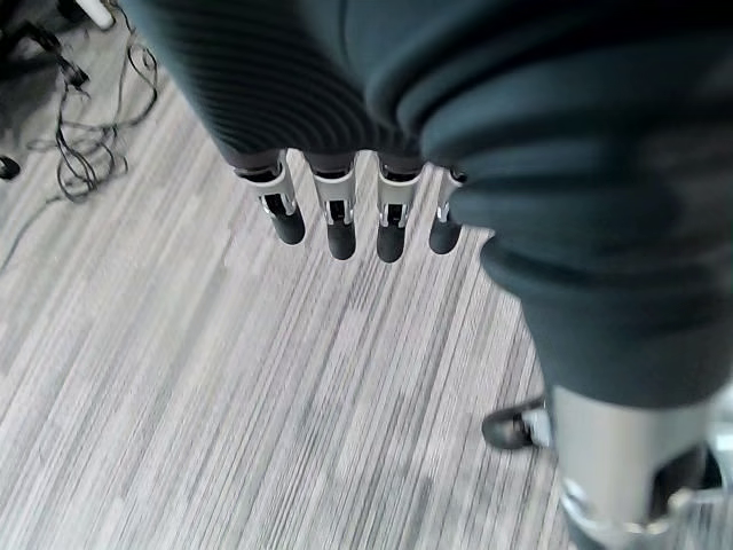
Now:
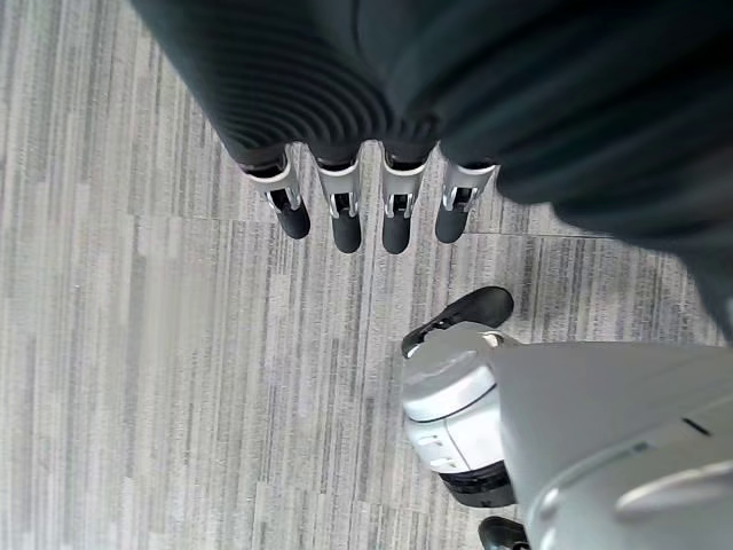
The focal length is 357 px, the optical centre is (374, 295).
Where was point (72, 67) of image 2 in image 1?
hidden
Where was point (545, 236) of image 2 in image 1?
hidden
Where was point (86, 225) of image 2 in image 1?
[186, 227]
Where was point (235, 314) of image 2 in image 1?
[297, 342]
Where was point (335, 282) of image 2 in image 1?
[414, 332]
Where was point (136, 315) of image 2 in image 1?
[199, 321]
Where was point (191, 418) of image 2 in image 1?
[212, 448]
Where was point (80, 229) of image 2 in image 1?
[180, 230]
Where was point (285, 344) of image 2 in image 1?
[341, 388]
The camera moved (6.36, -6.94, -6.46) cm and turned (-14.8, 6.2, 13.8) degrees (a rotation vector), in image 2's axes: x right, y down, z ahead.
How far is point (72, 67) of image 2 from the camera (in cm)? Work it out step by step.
Same point in image 1: hidden, so can't triangulate
Estimated depth ≈ 66.1 cm
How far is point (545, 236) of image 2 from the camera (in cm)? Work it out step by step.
Same point in image 1: hidden, so can't triangulate
Estimated depth ≈ 52.3 cm
